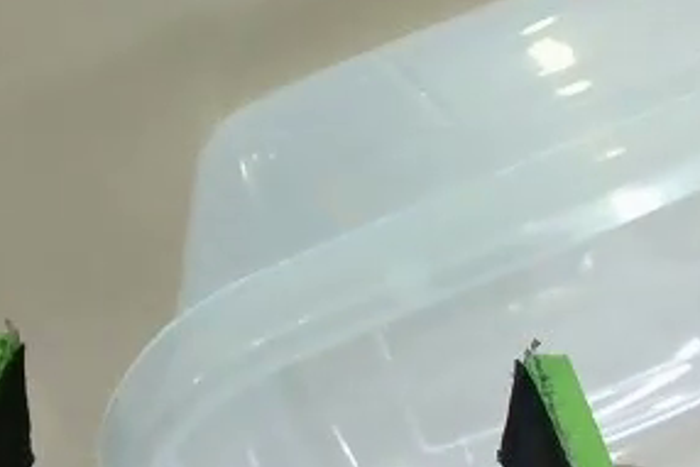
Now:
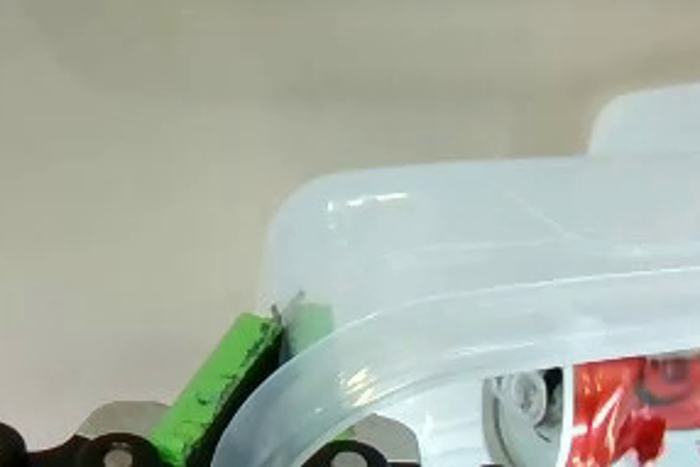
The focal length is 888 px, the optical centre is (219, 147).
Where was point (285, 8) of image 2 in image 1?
out of view
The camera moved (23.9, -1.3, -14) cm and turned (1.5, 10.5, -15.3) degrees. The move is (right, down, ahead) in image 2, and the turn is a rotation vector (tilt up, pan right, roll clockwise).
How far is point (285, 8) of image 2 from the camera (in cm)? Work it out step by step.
In image 1: out of view, so can't triangulate
Depth ≈ 34.2 cm
